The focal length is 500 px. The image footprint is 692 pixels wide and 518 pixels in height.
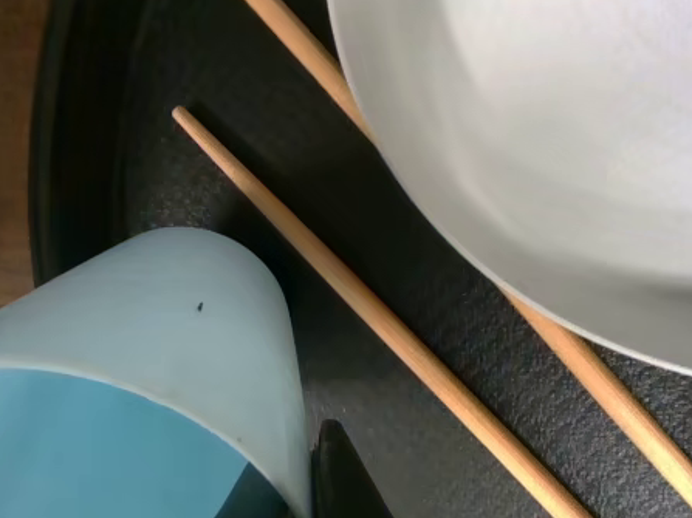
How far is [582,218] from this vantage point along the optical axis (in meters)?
0.119

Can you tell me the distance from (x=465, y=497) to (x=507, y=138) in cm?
9.5

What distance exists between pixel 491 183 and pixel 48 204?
0.425 feet

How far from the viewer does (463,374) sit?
0.441 ft

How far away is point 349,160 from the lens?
13.6cm

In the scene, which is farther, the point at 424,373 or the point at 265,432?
the point at 424,373

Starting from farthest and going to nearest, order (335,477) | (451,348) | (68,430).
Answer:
(451,348) → (68,430) → (335,477)

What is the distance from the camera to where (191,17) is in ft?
0.470

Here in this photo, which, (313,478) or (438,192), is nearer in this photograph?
(313,478)

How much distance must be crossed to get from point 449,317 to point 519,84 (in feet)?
0.194

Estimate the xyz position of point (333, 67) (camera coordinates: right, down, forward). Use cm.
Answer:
(-0.3, -5.0, 13.1)

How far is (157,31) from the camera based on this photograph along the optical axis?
14.7 cm

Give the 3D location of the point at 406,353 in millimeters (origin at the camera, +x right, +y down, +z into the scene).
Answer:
(16, 25, 134)

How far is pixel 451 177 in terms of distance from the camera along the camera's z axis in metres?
0.120

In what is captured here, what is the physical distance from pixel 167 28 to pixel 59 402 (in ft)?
0.358

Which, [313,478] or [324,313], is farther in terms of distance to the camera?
[324,313]

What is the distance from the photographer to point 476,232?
0.116m

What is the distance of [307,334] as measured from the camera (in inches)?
5.74

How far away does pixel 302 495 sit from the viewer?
6.8cm

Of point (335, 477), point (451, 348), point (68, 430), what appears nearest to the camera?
point (335, 477)

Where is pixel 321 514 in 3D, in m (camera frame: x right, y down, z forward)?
(-0.003, 0.032, 0.063)

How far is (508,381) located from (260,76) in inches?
4.15
